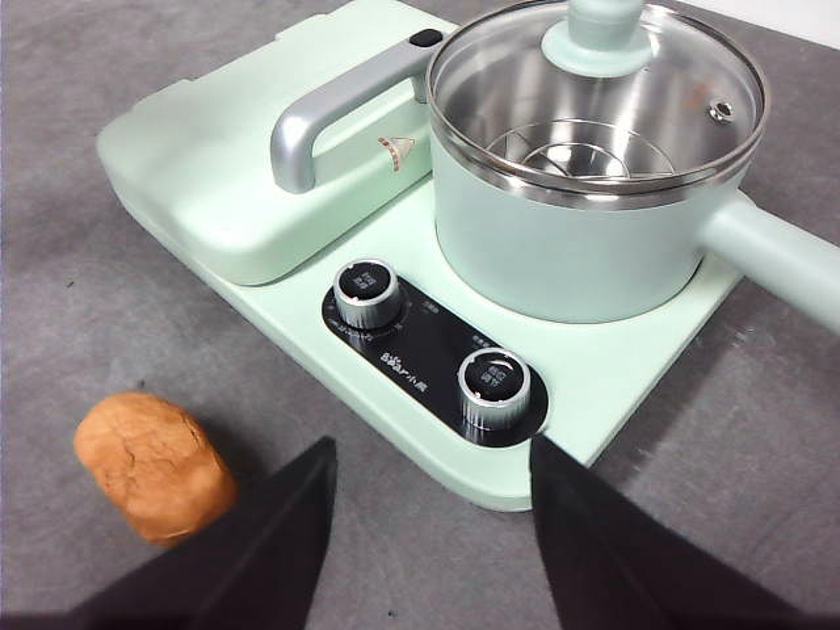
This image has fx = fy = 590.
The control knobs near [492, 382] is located fifteen centimetres from the end effector's fingertips.
